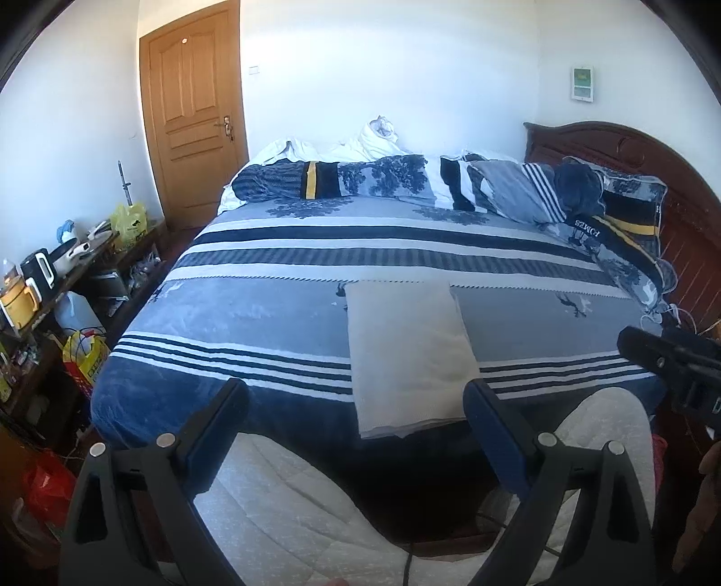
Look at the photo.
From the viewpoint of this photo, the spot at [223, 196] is 127.6cm away.
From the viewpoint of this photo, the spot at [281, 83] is 151.9cm away.
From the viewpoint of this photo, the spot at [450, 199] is 109.7cm away.
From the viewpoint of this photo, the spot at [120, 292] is 120.1cm away.
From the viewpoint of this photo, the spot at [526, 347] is 50.0cm away.
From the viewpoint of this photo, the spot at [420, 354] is 46.9cm away.
